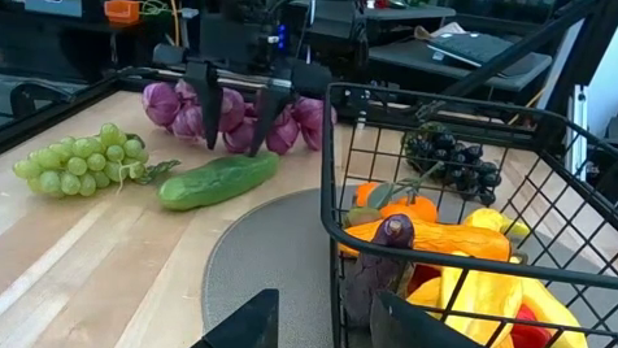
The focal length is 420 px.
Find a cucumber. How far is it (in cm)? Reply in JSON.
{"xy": [231, 174], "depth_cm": 44.0}
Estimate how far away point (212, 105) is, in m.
0.424
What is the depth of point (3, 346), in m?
0.275
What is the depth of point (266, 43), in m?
0.403
